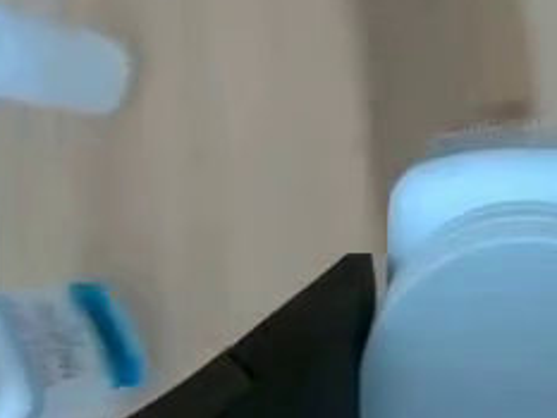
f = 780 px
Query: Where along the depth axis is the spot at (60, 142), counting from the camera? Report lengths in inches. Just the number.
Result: 14.0
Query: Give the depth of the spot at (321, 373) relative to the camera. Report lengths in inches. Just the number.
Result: 3.0
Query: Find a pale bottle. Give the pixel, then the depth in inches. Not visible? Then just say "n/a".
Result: (534, 345), 3.1 inches
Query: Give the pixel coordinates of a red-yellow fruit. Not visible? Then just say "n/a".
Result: n/a
